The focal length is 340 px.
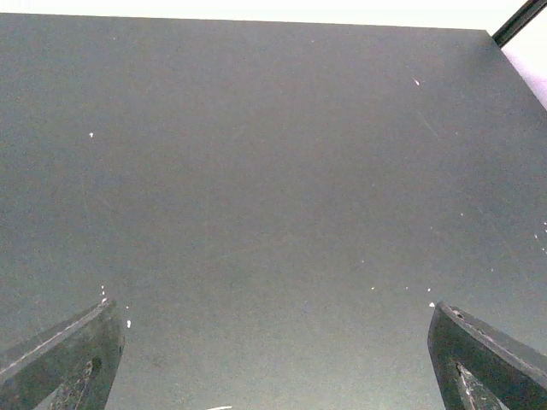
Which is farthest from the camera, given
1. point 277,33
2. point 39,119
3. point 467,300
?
point 277,33

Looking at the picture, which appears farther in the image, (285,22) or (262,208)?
(285,22)

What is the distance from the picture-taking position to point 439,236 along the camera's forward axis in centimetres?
44.6

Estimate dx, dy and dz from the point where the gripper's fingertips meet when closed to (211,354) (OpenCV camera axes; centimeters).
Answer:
(-5.8, 10.0, 20.8)

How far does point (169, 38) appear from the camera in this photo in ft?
1.479

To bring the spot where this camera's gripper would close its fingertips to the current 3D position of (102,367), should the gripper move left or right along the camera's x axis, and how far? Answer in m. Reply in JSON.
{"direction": "left", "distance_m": 0.045}

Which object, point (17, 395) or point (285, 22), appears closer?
point (17, 395)

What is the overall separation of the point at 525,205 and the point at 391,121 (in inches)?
9.97

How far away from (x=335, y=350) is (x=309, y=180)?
0.197 m

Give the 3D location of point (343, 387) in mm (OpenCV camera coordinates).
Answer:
(67, 176, 326)

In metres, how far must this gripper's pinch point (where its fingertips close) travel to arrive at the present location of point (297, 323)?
0.259

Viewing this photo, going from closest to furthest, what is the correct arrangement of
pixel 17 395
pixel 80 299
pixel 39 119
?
pixel 17 395 → pixel 80 299 → pixel 39 119

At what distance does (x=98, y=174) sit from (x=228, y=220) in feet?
0.463

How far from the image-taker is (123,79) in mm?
401

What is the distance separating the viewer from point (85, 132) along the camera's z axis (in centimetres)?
35.9

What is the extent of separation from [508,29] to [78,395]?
98.8 cm

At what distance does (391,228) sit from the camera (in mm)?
426

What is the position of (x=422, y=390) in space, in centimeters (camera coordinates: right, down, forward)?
(15.5, 19.2, 34.9)

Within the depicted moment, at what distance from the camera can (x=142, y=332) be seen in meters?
0.295

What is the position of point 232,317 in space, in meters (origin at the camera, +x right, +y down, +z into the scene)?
(-0.040, 0.105, 0.323)

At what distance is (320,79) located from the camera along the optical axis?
50.6 centimetres

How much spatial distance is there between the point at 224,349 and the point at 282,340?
0.188 feet

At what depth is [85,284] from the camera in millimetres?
297

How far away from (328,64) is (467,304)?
15.57 inches

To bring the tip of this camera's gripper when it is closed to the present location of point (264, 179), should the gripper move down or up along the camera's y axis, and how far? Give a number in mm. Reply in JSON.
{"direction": "up", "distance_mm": 66}

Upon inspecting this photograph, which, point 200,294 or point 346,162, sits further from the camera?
point 346,162

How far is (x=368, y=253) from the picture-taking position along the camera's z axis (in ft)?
1.313
